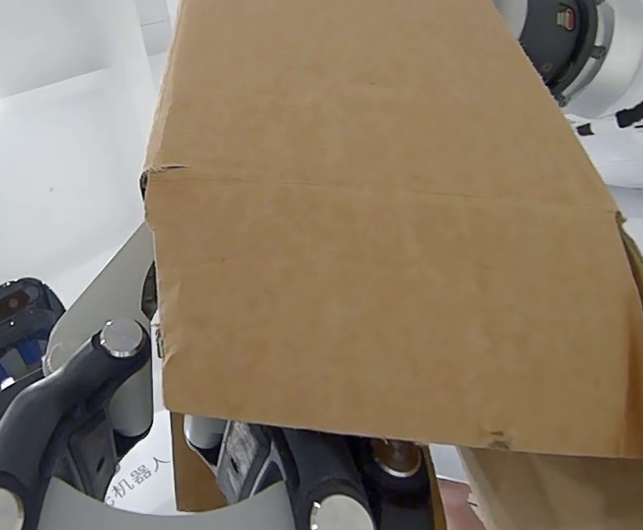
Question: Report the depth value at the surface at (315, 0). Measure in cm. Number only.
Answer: 10.6

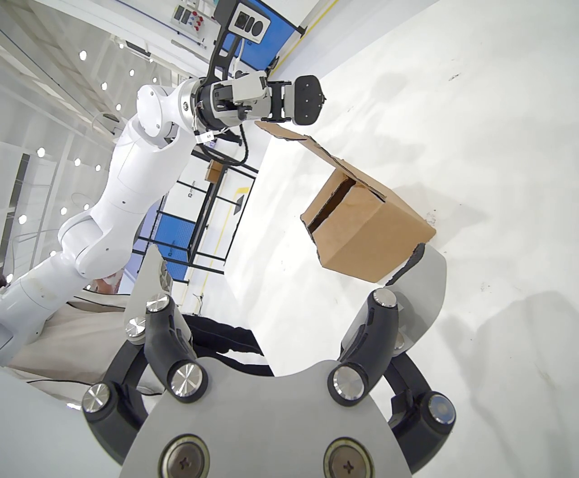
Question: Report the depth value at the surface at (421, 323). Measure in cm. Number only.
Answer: 7.1

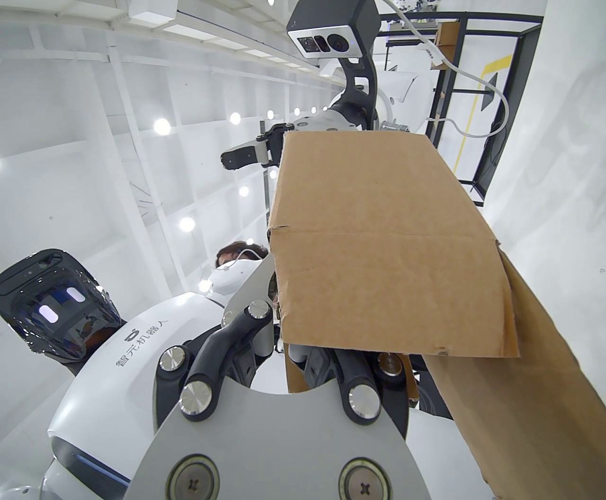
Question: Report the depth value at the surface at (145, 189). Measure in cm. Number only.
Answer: 333.8

